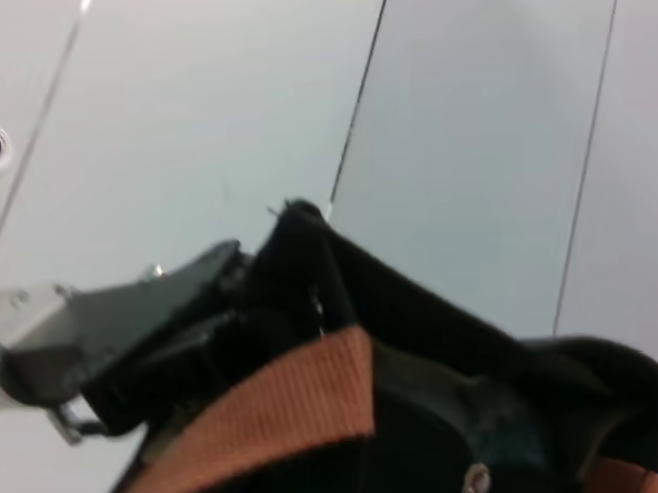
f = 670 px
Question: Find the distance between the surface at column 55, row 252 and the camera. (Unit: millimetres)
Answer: Approx. 763 mm.

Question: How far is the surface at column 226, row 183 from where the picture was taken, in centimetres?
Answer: Approx. 88.7 cm.

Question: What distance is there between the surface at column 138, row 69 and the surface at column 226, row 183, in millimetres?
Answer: Approx. 174 mm.

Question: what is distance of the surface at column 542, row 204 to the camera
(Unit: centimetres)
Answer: Approx. 70.4 cm.

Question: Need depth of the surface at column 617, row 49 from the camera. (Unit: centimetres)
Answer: Approx. 68.4 cm.

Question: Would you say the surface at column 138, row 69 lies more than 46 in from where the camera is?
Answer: No.

